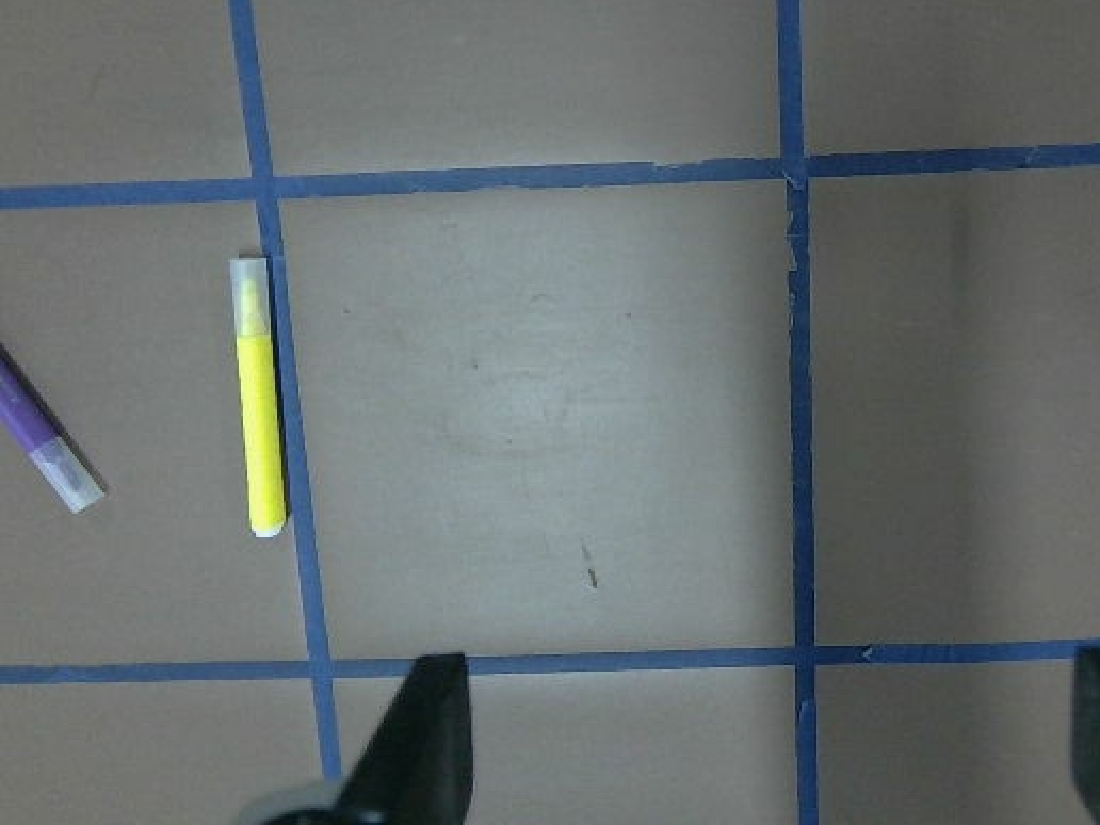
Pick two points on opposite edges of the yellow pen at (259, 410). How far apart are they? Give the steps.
True size ≈ 13.2 cm
Edge pixels: (249, 258), (269, 536)
Size in pixels = √((269 − 249)² + (536 − 258)²) = 279 px
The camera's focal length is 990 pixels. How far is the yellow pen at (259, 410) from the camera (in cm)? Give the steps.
Distance = focal length × true size ÷ size in pixels = 990 × 13.2 ÷ 279 = 46.8 cm
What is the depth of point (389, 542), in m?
0.482
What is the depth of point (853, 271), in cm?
45.4
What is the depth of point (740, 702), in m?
0.495
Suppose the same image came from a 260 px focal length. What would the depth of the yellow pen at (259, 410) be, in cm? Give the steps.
Distance = focal length × true size ÷ size in pixels = 260 × 13.2 ÷ 279 = 12.3 cm
